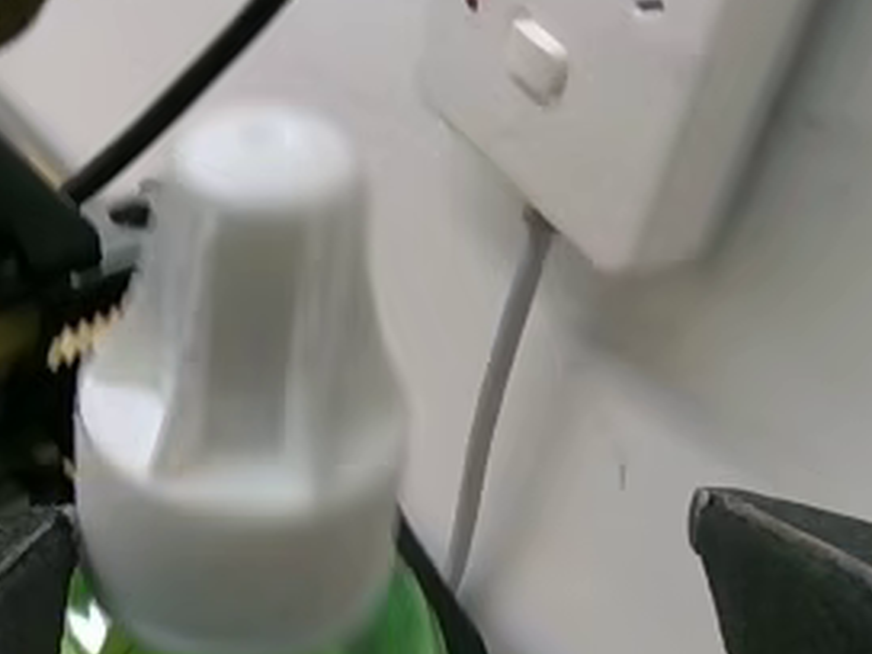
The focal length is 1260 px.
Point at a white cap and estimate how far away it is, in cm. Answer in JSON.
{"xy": [238, 399], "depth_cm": 9.4}
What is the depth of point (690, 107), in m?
0.236
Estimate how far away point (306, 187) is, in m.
0.087
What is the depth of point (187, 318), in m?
0.093
